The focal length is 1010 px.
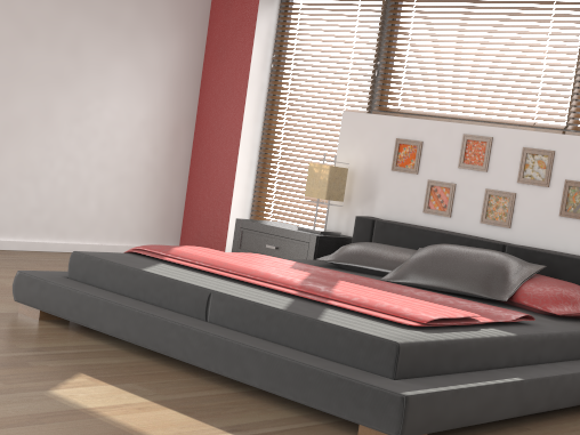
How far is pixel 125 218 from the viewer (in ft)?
23.9

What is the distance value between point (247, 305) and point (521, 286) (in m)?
1.65

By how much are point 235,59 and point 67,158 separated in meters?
1.40

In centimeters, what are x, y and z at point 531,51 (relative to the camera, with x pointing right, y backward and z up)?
(142, -592, 97)

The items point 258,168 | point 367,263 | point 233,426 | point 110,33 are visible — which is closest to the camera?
point 233,426

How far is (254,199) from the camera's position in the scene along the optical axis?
7420mm

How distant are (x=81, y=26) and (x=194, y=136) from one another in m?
1.22

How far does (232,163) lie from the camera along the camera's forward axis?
7.35 meters

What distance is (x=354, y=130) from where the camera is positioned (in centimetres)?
646

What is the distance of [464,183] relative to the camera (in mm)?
5871

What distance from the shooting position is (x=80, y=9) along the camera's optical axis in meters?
6.80

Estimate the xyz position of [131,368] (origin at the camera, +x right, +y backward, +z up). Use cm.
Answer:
(-59, -378, -56)

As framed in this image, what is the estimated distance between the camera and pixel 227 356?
3.61 metres

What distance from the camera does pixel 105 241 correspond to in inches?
283

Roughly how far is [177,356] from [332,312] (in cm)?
60

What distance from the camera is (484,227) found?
5.76 metres

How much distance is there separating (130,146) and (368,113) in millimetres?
1826

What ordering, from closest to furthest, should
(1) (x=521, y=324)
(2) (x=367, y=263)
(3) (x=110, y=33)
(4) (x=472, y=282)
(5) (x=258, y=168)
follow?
(1) (x=521, y=324) → (4) (x=472, y=282) → (2) (x=367, y=263) → (3) (x=110, y=33) → (5) (x=258, y=168)

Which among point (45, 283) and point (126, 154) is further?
point (126, 154)

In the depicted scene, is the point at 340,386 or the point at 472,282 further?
the point at 472,282

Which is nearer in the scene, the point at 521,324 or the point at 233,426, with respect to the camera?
the point at 233,426

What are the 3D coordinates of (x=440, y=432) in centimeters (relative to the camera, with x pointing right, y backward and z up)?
(52, -343, -74)

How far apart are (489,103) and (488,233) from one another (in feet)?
2.83
